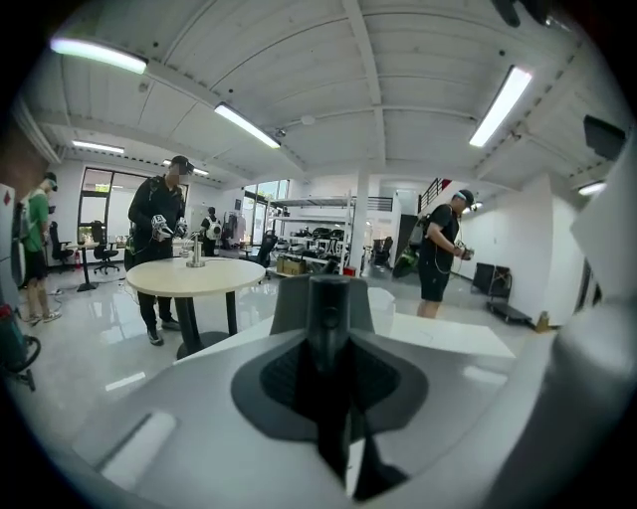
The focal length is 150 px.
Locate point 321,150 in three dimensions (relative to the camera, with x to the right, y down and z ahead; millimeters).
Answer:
(-15, -2169, 2773)

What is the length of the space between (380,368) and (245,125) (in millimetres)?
2601

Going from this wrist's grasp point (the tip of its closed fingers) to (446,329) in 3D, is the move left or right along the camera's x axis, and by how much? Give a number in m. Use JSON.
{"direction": "right", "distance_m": 0.447}

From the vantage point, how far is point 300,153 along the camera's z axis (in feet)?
9.608

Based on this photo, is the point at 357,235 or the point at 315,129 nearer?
the point at 315,129

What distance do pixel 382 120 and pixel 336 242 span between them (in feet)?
6.768

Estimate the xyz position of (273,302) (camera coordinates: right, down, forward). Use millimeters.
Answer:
(-784, 774, 2255)

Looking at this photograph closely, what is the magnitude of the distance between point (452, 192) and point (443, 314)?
3.254m

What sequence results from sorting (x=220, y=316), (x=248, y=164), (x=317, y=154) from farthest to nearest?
1. (x=248, y=164)
2. (x=317, y=154)
3. (x=220, y=316)

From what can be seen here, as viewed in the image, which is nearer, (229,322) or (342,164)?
(229,322)

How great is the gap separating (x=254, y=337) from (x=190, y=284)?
1.873 feet

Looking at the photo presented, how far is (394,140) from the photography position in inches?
82.57

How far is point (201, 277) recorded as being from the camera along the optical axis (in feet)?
2.462

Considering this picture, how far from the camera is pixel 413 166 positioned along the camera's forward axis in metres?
2.575

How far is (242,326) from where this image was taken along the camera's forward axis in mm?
1565

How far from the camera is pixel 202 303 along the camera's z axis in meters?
1.853

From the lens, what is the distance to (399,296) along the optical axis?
2.873 metres

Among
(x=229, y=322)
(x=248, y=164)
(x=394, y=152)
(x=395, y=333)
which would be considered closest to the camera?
(x=395, y=333)

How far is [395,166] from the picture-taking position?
2715 mm

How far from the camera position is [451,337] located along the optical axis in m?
0.372

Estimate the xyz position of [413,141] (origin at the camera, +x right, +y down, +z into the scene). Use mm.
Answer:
(1555, -1934, 1981)

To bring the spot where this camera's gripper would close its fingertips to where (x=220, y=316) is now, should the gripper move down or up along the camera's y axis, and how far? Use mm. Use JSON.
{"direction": "down", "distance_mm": 768}

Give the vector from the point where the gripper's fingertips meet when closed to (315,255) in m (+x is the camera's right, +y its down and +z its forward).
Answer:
(-0.167, -0.014, 3.009)

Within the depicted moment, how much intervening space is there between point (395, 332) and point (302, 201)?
10.655ft

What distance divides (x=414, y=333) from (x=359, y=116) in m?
2.611

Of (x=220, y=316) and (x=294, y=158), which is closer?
(x=220, y=316)

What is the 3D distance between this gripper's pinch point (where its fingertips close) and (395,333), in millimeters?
434
